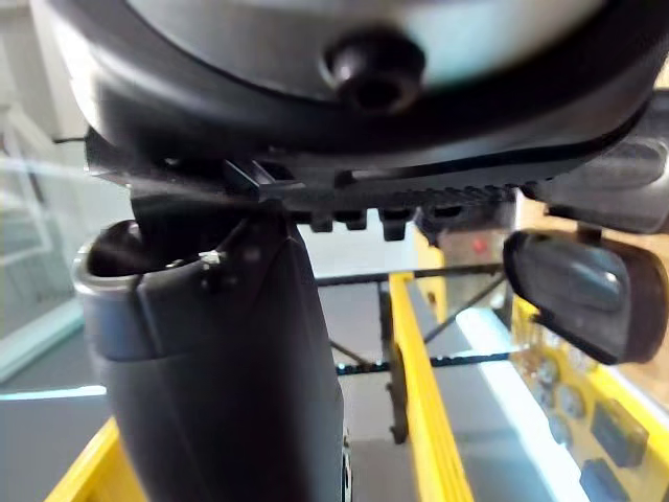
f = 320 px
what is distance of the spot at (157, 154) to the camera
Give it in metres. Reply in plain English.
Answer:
Relative to the camera, the spot at (157, 154) sits at a depth of 0.061 metres.
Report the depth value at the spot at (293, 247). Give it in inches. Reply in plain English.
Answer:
From the lens, the spot at (293, 247) is about 2.7 inches away.
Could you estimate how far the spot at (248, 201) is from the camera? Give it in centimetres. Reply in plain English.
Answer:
Seen from the camera, the spot at (248, 201) lies at a depth of 6.5 centimetres.
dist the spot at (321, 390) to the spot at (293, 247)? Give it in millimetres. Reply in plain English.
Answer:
A string stretched from the spot at (321, 390) to the spot at (293, 247) would measure 33 millimetres.
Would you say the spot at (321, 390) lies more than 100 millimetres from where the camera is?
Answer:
Nope.
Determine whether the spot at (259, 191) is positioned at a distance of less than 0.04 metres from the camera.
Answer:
Nope.
